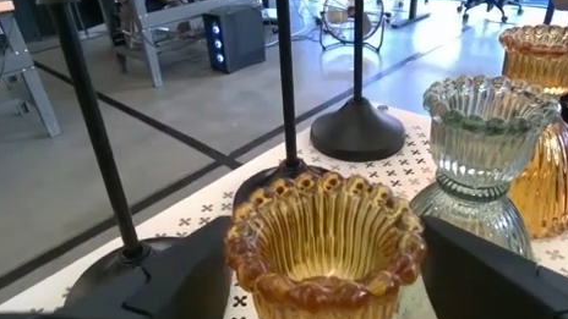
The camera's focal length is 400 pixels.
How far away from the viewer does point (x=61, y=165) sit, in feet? about 7.4 feet
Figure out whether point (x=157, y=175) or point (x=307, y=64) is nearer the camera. point (x=157, y=175)
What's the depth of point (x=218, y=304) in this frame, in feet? about 0.3 feet
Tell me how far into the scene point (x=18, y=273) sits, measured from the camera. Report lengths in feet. about 5.1 feet
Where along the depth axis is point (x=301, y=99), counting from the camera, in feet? about 9.4 feet
